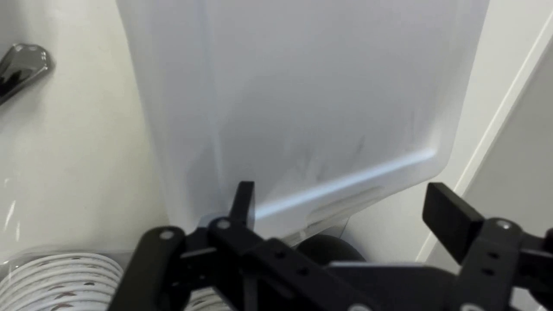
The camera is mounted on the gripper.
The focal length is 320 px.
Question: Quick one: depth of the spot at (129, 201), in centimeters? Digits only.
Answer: 26.4

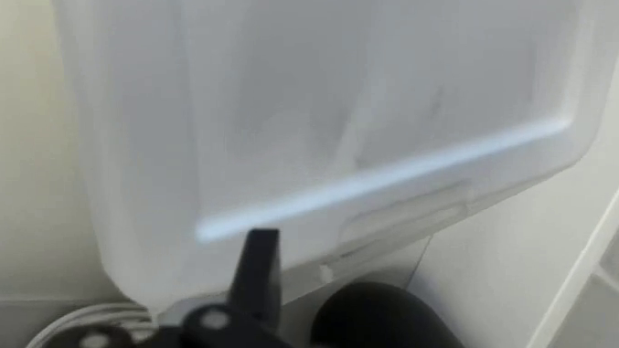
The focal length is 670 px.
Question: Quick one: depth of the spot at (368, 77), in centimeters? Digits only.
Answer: 18.8

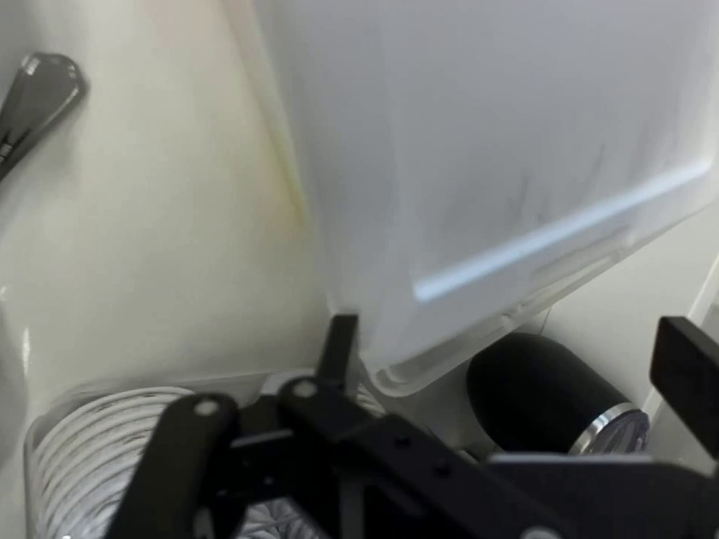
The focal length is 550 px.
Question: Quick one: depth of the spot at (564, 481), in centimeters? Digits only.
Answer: 8.8

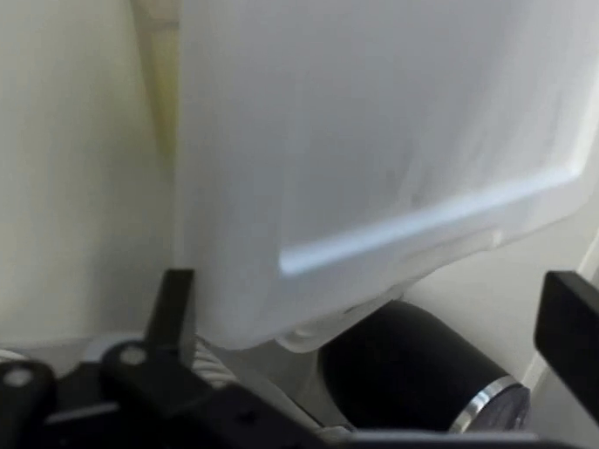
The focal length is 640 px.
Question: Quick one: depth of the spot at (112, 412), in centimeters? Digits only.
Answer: 10.9

